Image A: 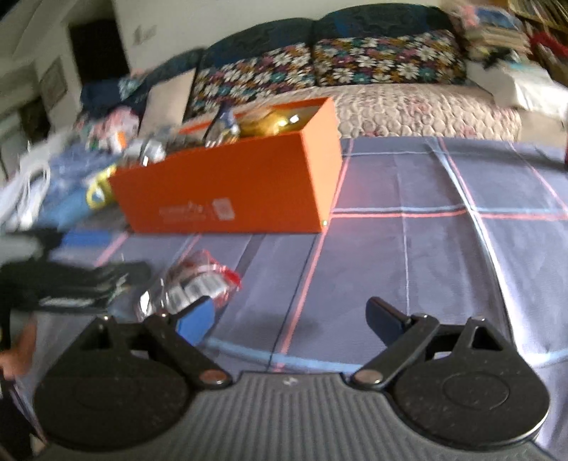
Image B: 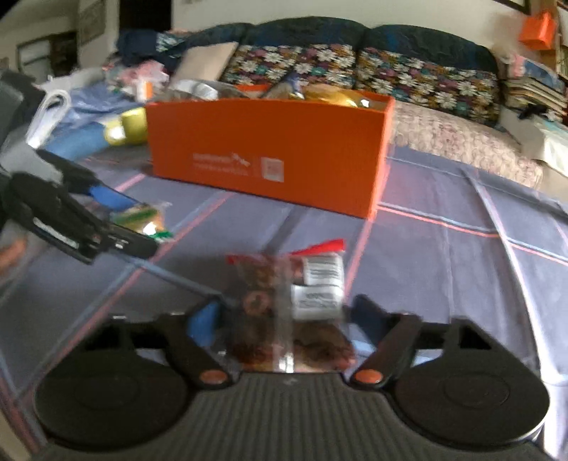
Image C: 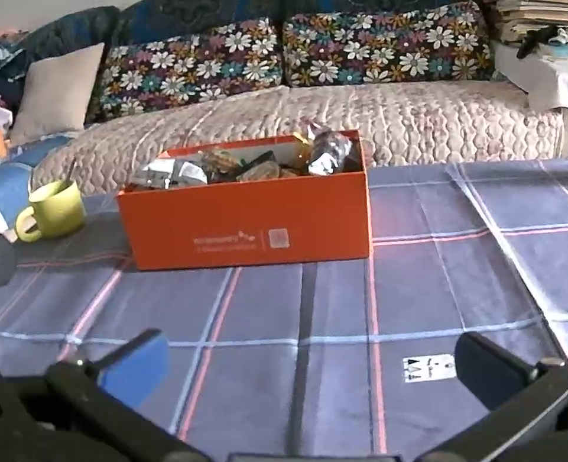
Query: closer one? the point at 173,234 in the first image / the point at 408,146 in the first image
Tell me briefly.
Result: The point at 173,234 in the first image is in front.
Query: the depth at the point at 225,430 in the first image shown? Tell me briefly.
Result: Its depth is about 3.8 cm.
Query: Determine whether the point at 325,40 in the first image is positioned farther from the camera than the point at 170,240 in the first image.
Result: Yes.
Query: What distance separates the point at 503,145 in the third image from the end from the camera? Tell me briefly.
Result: That's 34.8 cm.
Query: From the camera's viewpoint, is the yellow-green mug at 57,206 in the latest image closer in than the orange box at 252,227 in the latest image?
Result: No.
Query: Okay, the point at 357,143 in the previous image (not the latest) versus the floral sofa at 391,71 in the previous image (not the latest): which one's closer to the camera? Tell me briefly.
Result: The point at 357,143 in the previous image (not the latest) is nearer.
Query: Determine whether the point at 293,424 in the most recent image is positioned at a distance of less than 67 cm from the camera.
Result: Yes.
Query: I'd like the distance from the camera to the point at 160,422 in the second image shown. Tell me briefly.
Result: It's 3.7 cm away.
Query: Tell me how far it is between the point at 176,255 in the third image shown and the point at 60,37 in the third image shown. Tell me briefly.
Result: I get 179.8 cm.
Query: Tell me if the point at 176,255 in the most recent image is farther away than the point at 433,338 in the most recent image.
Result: Yes.
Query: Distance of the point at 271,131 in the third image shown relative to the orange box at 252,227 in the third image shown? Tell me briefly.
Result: The distance is about 64.8 cm.
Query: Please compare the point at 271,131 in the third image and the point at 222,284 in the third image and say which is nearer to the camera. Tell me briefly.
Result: Closer: the point at 222,284 in the third image
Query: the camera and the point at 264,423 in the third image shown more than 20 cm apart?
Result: Yes.
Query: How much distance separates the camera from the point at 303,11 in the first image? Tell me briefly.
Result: Close to 122.0 cm.
